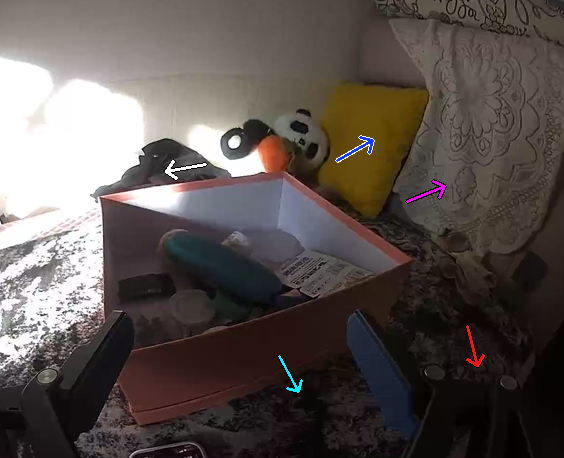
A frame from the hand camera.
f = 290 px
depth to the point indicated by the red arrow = 32.4 cm.
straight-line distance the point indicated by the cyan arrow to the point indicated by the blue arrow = 62.3 cm.
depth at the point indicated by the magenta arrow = 63.0 cm.
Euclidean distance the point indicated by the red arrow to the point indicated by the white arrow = 76.7 cm.
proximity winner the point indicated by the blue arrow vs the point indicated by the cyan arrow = The point indicated by the cyan arrow.
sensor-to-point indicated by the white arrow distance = 68.9 cm.
